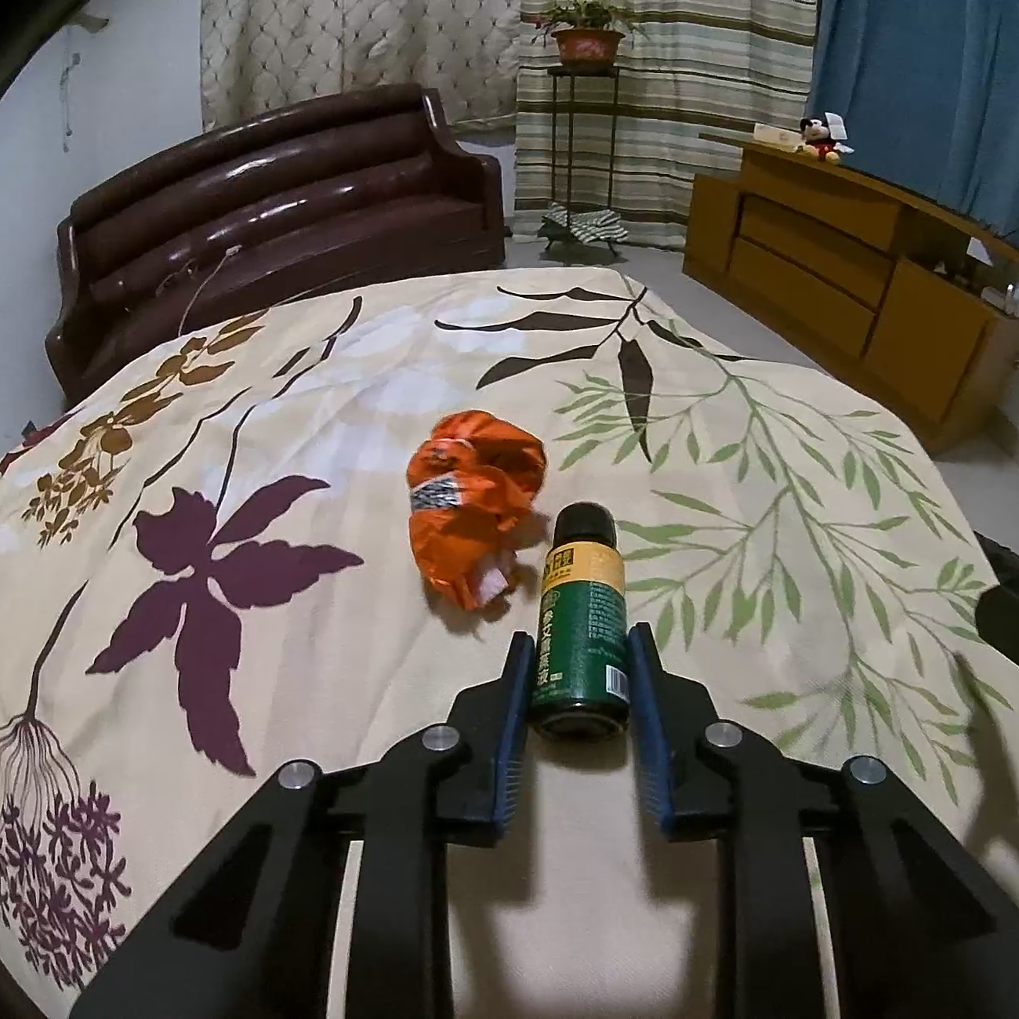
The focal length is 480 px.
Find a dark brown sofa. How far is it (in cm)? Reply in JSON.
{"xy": [284, 204], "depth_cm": 139.1}
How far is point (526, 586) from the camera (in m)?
0.15
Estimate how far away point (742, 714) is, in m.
0.12
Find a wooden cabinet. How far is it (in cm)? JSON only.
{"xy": [848, 259], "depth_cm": 112.2}
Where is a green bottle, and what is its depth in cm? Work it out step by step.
Pixel: (583, 628)
Opposite edges: (539, 617), (627, 625)
Size in the image = sqrt((627 - 539)**2 + (625 - 617)**2) = 88 px
Real size ~ 2.2 cm
Depth = focal length * real size / size in the image = 480 * 2.2 / 88 = 12.0 cm
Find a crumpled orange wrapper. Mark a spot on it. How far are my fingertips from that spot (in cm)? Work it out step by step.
Where the fingertips would meet: pixel (579, 652), depth ~ 13.1 cm
Crumpled orange wrapper: pixel (476, 506), depth ~ 12.8 cm
Forward = object depth - fingertip depth = 12.8 - 13.1 = -0.3 cm
Right of the fingertips ~ -2.8 cm
Down from the fingertips ~ -4.0 cm
Total distance = sqrt(forward**2 + right**2 + down**2) = sqrt((-0.3)**2 + (-2.8)**2 + (-4.0)**2) = 4.9 cm
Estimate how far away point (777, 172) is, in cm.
116.6
